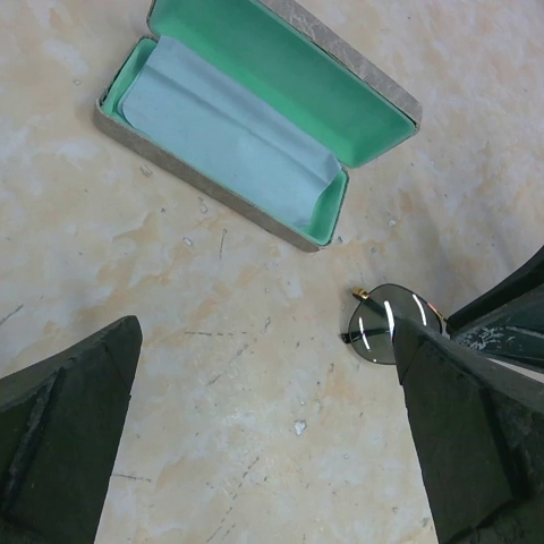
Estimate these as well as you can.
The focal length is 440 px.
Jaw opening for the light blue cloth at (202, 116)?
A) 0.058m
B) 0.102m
A
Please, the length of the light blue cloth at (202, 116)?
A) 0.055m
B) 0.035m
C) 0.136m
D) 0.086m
C
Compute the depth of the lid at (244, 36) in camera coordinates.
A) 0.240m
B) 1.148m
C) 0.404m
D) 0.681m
A
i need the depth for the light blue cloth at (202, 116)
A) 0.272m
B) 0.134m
A
